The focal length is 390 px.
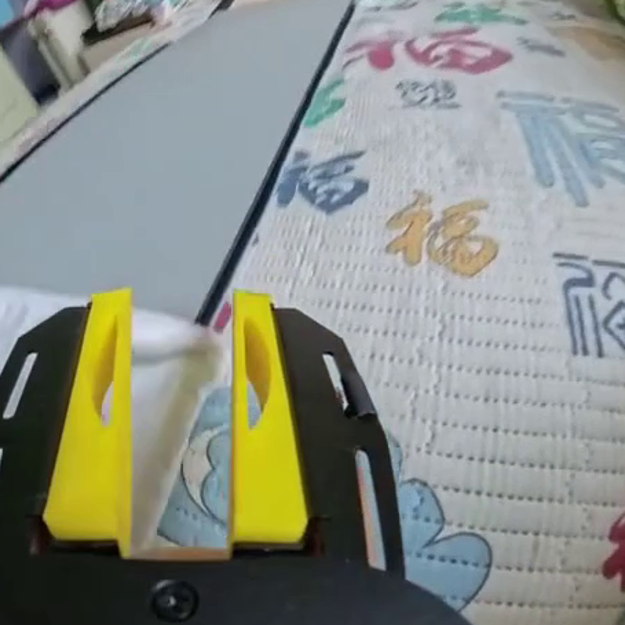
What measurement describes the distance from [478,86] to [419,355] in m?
0.392

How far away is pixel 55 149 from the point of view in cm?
58.4

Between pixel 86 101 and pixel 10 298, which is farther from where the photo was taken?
pixel 86 101

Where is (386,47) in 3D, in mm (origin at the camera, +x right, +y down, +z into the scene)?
(148, -415, 564)

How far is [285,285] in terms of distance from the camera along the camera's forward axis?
0.292m

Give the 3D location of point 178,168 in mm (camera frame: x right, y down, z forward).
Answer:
(-147, -168, 414)

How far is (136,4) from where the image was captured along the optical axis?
1570mm

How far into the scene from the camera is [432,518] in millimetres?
186

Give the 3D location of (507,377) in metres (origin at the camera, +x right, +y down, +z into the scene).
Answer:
(0.118, 0.037, 0.226)

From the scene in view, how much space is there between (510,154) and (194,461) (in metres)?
0.376

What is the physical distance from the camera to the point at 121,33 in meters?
1.640

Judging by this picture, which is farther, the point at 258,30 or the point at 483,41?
the point at 258,30

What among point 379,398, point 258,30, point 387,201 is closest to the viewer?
point 379,398

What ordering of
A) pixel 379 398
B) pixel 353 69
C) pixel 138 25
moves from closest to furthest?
1. pixel 379 398
2. pixel 353 69
3. pixel 138 25

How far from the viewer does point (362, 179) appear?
1.163 feet

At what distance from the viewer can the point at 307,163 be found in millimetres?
389

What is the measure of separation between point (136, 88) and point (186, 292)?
2.253ft

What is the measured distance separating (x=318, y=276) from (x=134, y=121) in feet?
1.616

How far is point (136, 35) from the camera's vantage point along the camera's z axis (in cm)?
161.0

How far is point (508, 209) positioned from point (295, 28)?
0.717 metres

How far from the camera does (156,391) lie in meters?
0.236

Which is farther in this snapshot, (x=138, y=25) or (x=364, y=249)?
(x=138, y=25)

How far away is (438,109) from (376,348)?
1.039 ft
